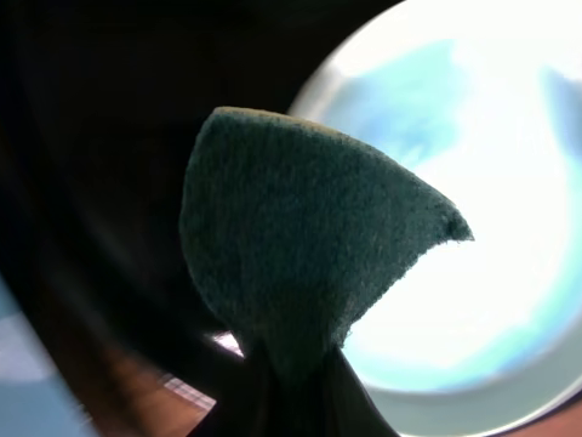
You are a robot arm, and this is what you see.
**Question:** i need the depth for pixel 342,317
**Answer:** About 8.5cm

**Question:** Does pixel 7,358 or pixel 580,265 sit farther from the camera?
**Answer:** Pixel 580,265

**Question:** Tell me the depth offset from pixel 103,217 to pixel 418,162.
**Answer:** About 2.4cm

